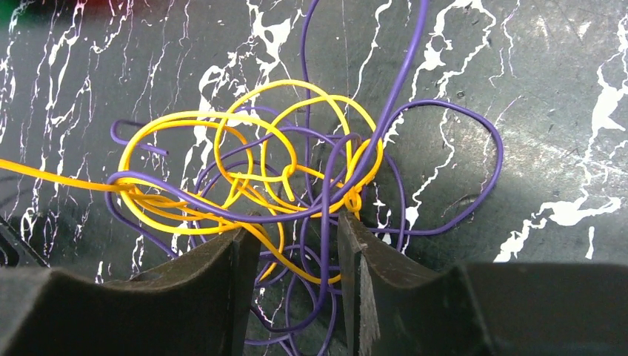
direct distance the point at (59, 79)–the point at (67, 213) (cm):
13
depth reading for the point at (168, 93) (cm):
22
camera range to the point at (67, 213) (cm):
28
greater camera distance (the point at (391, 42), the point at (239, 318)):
point at (391, 42)
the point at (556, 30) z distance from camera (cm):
12
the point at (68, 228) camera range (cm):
28
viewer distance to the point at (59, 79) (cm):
30
